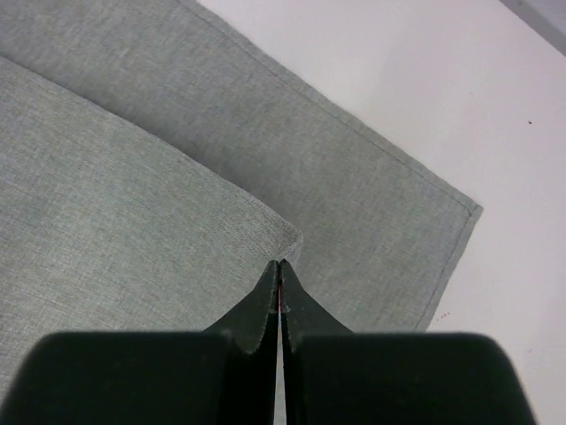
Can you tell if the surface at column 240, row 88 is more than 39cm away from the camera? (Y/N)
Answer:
N.
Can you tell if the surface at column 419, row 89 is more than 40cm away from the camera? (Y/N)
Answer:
N.
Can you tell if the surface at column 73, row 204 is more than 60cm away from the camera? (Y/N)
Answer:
N.
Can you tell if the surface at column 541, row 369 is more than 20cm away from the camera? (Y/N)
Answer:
Y.
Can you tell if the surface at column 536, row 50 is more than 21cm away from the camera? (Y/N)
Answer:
Y.
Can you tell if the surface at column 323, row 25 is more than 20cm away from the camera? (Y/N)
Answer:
Y.
